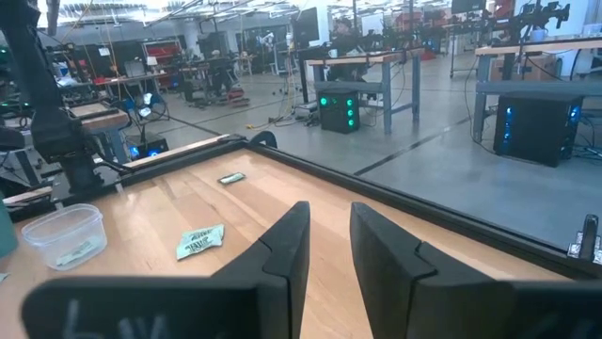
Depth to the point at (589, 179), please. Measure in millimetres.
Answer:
~2086 millimetres
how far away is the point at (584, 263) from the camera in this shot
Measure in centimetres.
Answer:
~29.0 centimetres
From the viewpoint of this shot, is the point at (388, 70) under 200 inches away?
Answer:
yes
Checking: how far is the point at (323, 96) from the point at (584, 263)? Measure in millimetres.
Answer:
~3578 millimetres
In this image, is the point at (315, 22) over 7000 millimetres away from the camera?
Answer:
no
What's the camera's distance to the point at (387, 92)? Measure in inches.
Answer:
~135.4 inches
